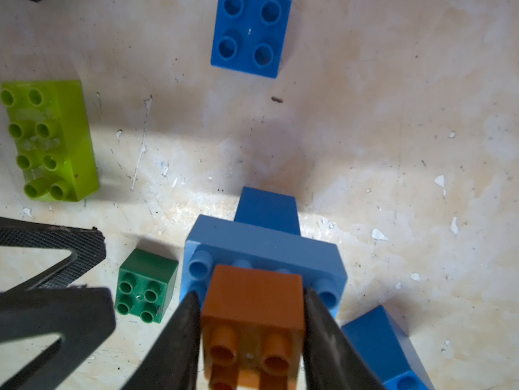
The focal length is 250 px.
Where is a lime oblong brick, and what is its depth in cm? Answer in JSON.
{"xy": [45, 106], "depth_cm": 13.2}
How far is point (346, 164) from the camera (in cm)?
14.3
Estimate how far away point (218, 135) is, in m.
0.147
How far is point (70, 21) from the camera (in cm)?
13.9
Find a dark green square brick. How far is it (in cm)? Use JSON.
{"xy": [148, 272], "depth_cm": 15.9}
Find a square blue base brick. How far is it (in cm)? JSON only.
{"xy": [251, 20], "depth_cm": 11.2}
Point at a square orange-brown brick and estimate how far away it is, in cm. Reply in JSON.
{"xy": [253, 314], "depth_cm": 7.7}
